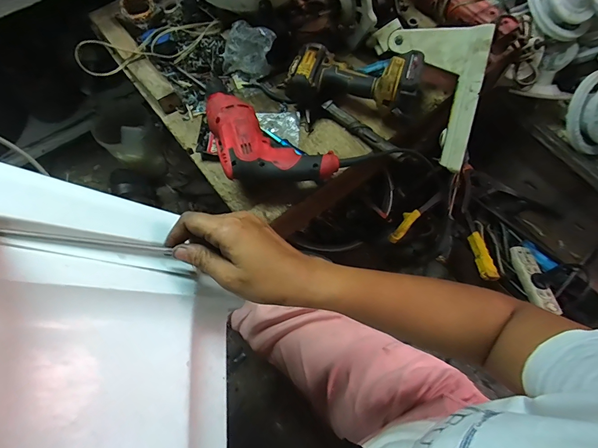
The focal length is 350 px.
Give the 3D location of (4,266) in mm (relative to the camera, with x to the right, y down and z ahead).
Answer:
(-199, 29, 235)

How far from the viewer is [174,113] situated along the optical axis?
656 mm

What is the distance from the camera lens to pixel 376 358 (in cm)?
51.9

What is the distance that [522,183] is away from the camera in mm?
798

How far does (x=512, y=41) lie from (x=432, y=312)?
59.5cm

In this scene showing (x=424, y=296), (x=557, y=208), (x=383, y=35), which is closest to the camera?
(x=424, y=296)

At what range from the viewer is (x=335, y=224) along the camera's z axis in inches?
32.69

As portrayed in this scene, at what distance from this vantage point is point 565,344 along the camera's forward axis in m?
0.273

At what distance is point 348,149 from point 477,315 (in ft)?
1.209

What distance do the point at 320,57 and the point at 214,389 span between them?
0.541 metres

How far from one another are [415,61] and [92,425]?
63.9 centimetres

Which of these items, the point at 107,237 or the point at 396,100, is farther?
the point at 396,100

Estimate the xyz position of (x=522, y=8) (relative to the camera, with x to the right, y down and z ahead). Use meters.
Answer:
(0.496, -0.478, 0.773)

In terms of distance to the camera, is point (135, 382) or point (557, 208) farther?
point (557, 208)

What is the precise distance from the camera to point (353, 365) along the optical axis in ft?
1.743

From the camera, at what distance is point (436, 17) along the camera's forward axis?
2.290 feet

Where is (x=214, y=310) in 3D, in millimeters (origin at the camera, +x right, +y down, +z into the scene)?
(-89, 91, 366)

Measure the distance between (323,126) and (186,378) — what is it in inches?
18.82

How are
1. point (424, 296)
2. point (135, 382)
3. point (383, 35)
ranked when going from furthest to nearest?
point (383, 35), point (424, 296), point (135, 382)

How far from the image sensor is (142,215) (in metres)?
0.323

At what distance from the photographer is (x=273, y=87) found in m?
0.669

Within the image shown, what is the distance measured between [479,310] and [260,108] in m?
0.506
